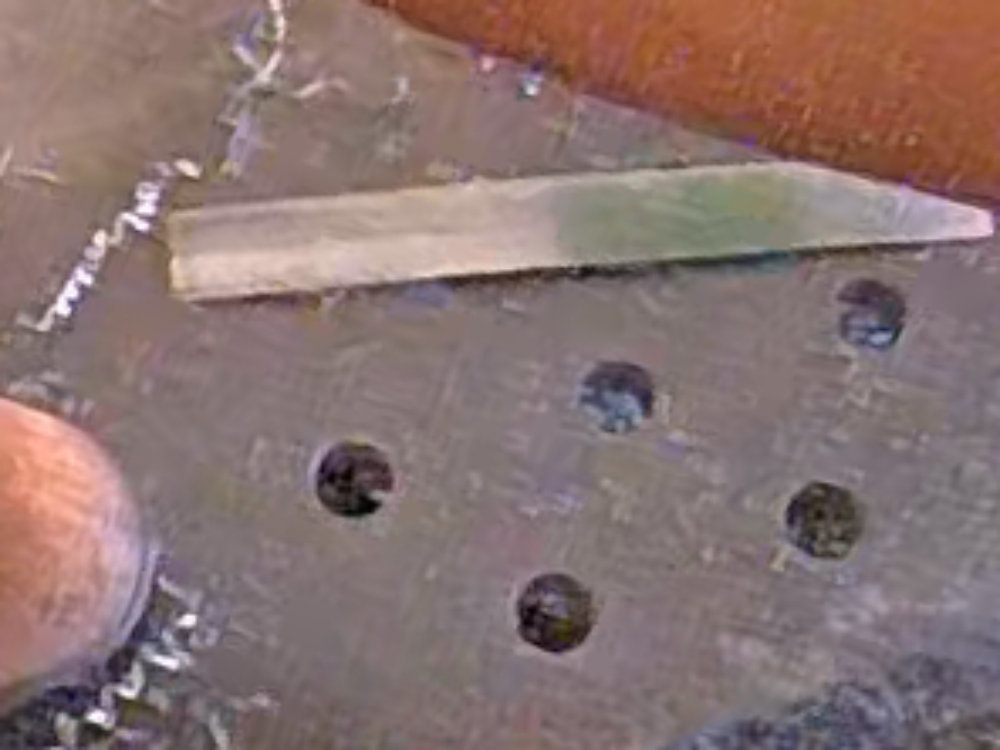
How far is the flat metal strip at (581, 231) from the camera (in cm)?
63.2
